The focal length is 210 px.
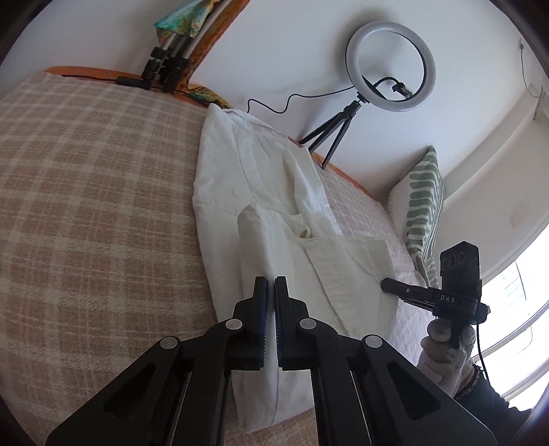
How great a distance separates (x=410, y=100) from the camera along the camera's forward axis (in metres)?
0.375

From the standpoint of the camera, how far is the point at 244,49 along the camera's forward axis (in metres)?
0.304

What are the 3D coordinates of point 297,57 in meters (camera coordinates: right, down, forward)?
(0.056, -0.369, 0.341)

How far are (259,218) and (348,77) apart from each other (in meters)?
0.495

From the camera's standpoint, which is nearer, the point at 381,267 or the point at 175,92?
the point at 381,267

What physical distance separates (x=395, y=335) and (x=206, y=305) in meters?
0.324

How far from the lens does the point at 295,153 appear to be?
0.395 metres

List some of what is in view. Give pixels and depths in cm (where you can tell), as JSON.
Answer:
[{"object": "ring light", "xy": [391, 65]}, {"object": "checked blanket", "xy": [86, 206]}, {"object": "white shirt", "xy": [261, 192], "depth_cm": 24.5}]

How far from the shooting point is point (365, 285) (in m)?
0.244

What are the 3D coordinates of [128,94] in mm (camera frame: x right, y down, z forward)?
(-218, -205, 217)

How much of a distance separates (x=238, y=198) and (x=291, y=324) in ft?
0.519

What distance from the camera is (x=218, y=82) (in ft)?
1.161

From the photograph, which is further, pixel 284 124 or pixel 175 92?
pixel 284 124

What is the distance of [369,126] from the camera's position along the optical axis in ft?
1.845

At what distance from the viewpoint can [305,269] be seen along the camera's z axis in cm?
20.8

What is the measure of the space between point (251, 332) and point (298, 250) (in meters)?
0.144

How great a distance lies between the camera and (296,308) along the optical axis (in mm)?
91
